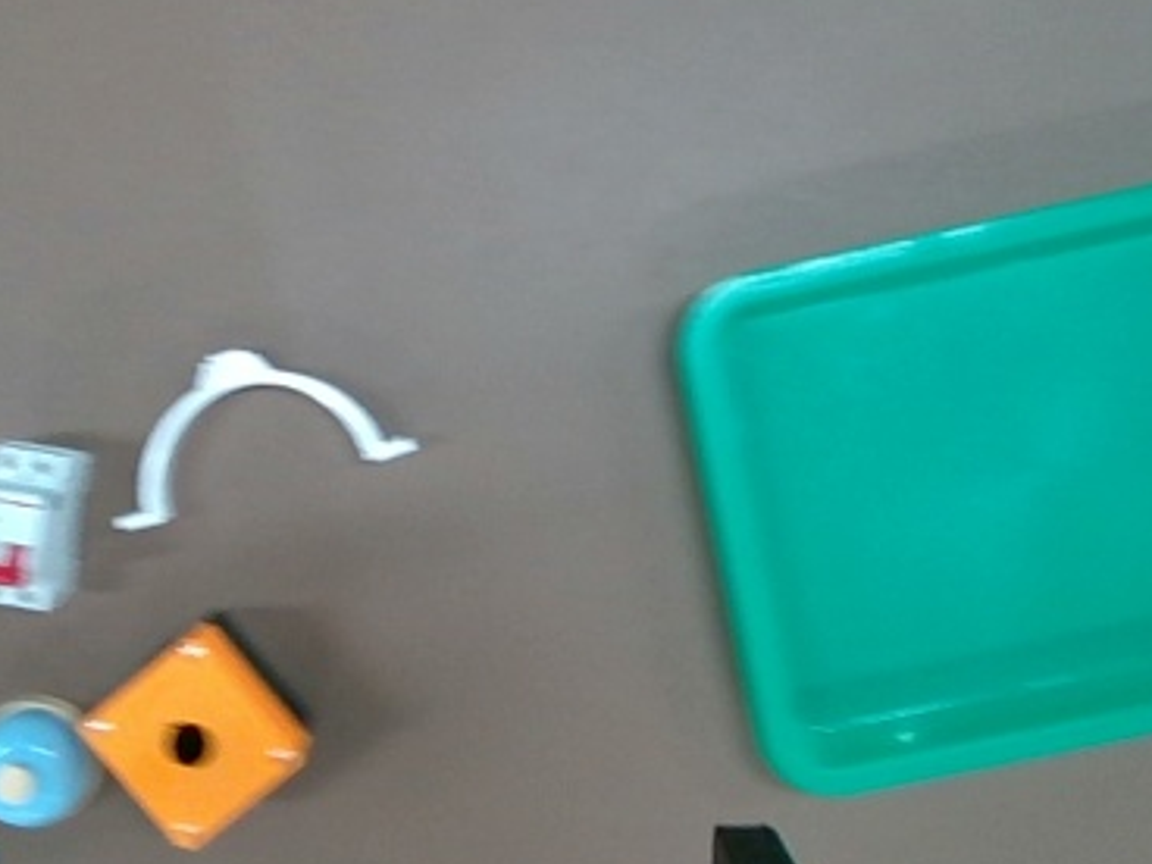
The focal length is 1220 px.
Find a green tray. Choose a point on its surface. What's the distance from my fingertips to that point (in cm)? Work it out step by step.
Where the fingertips would meet: at (356, 853), depth ≈ 16.4 cm
Green tray: at (1059, 477), depth ≈ 60.8 cm
Forward = object depth - fingertip depth = 60.8 - 16.4 = 44.4 cm
Right of the fingertips ≈ 32.5 cm
Down from the fingertips ≈ -2.7 cm
Total distance = sqrt(forward^2 + right^2 + down^2) = sqrt(44.4^2 + 32.5^2 + (-2.7)^2) = 55.1 cm
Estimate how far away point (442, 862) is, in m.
0.637
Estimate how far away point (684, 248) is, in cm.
60.6
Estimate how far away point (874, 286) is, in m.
0.599
